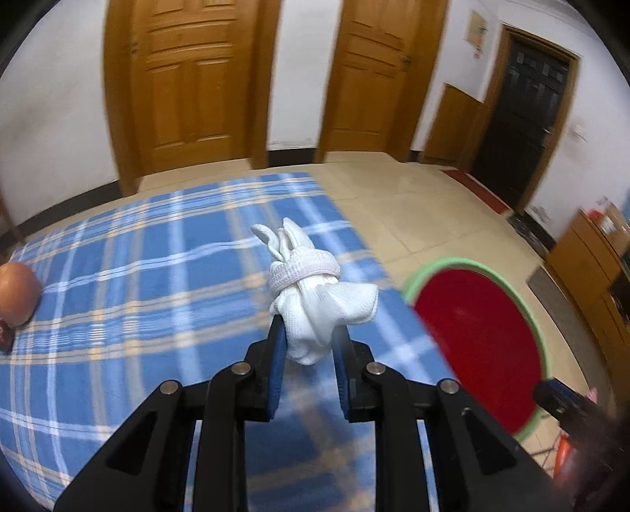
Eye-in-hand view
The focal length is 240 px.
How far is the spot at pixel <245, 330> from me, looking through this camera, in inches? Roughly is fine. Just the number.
7
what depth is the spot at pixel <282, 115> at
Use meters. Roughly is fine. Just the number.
1.28
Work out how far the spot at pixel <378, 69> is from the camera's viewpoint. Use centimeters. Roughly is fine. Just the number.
142
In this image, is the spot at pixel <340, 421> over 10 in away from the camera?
No
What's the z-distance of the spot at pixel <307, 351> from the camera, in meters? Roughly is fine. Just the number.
0.11
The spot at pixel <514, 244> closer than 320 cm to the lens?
Yes
